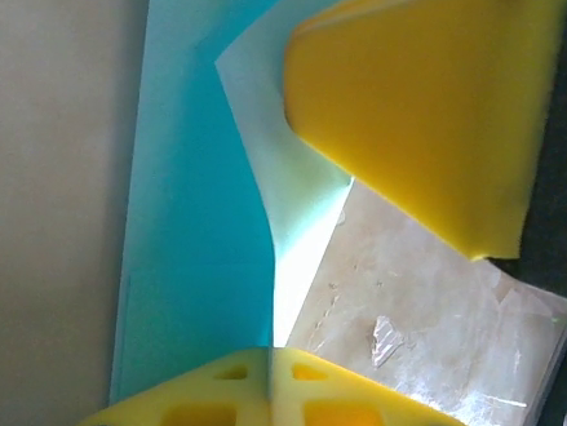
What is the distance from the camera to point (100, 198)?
0.078 meters

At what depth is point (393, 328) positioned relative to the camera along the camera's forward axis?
0.148m

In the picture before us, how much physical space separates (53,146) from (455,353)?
0.513 feet

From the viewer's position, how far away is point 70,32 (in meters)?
0.073

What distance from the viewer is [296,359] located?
8.7 cm

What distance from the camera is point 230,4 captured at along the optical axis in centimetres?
9.1

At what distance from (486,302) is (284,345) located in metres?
0.124

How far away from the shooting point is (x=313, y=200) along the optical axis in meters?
0.106

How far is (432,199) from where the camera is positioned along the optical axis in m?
0.062

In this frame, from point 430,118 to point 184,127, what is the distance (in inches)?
1.68

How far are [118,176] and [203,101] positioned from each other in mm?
20

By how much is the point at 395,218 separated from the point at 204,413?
0.092 metres

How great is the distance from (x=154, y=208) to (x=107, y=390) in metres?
0.029

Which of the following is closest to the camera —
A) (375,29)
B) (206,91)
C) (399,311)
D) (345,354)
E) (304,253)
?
(375,29)

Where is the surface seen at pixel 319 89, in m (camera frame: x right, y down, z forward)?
(0.005, -0.018, 0.075)

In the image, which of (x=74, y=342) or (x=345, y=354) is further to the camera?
(x=345, y=354)

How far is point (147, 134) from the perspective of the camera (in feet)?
0.270

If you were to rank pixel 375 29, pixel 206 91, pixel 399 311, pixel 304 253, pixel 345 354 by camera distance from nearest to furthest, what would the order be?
pixel 375 29 → pixel 206 91 → pixel 304 253 → pixel 345 354 → pixel 399 311

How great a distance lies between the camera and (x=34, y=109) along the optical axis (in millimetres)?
69

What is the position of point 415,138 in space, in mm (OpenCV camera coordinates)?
(16, -9, 62)

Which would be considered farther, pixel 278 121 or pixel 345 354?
pixel 345 354

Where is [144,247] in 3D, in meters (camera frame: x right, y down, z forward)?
(-0.023, 0.006, 0.082)
